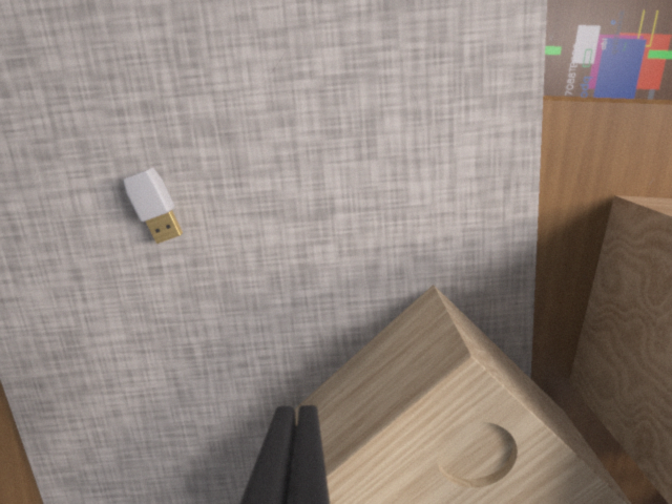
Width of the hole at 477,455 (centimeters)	3
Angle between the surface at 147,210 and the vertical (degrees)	90
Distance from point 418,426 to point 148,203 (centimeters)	15
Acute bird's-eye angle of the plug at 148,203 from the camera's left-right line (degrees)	70
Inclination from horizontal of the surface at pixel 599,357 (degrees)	90
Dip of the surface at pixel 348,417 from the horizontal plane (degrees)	90
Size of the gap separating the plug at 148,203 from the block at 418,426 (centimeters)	10
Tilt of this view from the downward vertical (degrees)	18
